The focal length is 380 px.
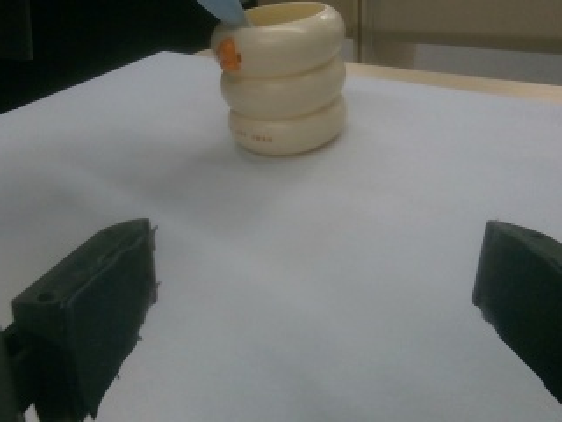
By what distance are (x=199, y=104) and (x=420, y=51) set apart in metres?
1.517

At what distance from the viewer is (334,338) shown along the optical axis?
0.595ft

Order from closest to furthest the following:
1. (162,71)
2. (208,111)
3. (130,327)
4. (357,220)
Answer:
1. (130,327)
2. (357,220)
3. (208,111)
4. (162,71)

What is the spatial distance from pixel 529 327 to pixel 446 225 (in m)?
0.164

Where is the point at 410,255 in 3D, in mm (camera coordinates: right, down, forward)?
(73, 25, 217)

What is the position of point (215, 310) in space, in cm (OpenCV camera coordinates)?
(-3.5, 5.2, 20.1)

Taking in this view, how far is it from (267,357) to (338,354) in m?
0.032

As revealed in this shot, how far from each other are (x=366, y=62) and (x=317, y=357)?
187.5 centimetres

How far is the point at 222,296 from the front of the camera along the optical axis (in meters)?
0.208

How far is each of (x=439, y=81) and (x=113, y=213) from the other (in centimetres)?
39.3

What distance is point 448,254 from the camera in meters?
0.215

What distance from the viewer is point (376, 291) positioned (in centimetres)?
20.0

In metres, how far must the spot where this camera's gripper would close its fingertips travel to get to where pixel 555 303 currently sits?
0.061

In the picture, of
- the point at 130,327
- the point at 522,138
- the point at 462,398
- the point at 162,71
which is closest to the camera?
the point at 130,327

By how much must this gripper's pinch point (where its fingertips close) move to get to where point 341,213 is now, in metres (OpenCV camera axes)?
(0.032, -0.005, 0.140)

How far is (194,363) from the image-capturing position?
17.9 centimetres

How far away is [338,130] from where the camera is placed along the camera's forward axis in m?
0.321

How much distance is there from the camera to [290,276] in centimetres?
21.4

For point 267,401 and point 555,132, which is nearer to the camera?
point 267,401

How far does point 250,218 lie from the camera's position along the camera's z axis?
0.846 ft

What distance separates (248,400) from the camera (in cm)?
16.2

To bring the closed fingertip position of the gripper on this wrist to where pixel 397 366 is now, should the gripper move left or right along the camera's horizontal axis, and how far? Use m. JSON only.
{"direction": "right", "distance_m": 0.043}

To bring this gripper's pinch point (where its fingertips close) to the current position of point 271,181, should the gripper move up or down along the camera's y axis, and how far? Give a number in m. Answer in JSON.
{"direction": "up", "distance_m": 0.028}

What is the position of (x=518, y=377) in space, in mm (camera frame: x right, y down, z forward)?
(99, 69, 158)

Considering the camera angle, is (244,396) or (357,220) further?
(357,220)

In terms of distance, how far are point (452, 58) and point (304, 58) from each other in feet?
5.176

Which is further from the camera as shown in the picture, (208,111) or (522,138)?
(208,111)
